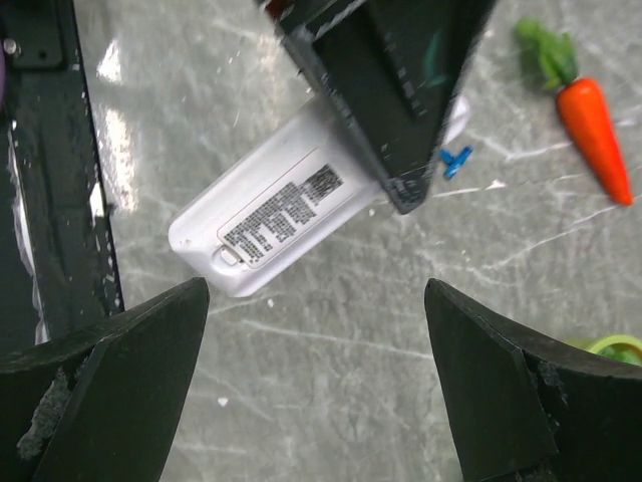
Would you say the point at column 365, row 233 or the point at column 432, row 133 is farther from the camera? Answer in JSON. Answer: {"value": "point at column 365, row 233"}
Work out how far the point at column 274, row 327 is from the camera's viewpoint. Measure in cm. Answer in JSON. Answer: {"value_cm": 40.1}
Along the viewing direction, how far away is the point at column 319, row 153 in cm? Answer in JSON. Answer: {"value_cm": 15.1}
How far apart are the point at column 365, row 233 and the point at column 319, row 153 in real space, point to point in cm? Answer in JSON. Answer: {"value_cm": 27.8}
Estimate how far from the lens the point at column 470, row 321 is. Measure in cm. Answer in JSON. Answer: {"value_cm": 9.9}
